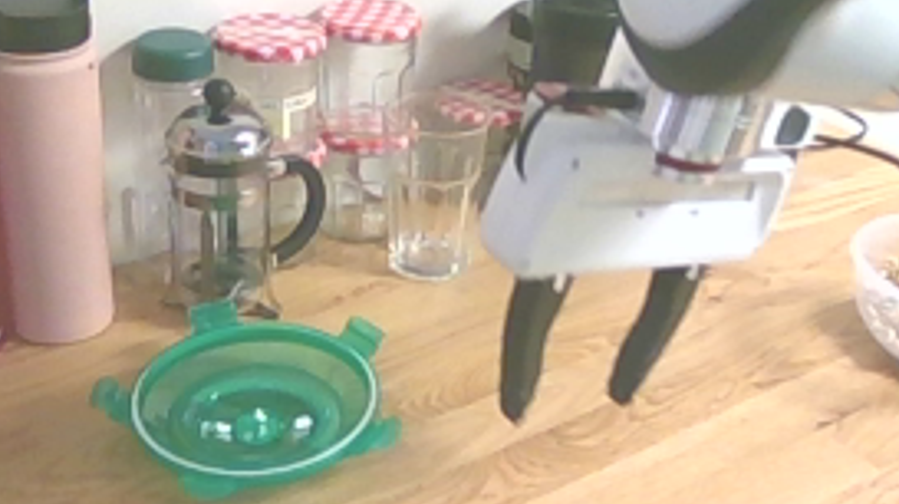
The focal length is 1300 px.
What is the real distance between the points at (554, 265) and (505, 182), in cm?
5.1
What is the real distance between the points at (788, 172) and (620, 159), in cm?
12.8
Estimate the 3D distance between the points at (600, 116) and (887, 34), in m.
0.160
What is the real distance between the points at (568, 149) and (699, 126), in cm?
6.9
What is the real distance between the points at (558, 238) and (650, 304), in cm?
12.8
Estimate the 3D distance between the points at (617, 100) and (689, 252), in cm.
11.4
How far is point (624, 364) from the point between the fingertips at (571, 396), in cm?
4.3
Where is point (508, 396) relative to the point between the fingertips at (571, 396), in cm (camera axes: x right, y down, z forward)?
-3.7, -0.5, -2.9
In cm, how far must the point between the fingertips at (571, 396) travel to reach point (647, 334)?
5.7
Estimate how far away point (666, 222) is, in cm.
69.2
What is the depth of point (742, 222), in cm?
73.1
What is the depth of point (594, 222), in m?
0.658
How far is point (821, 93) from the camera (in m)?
0.538
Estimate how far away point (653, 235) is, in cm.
69.0
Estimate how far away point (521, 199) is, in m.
0.631
